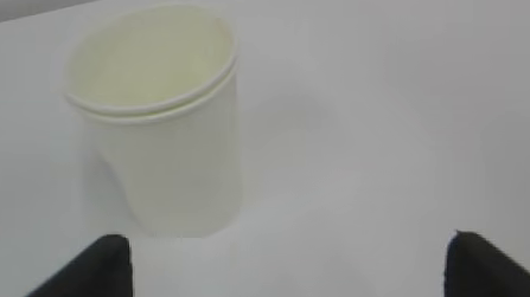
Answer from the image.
Can I get the width of the cup in centimeters? Digits only.
6.0
How long is the cup in actual size in centimeters? Digits only.
10.3
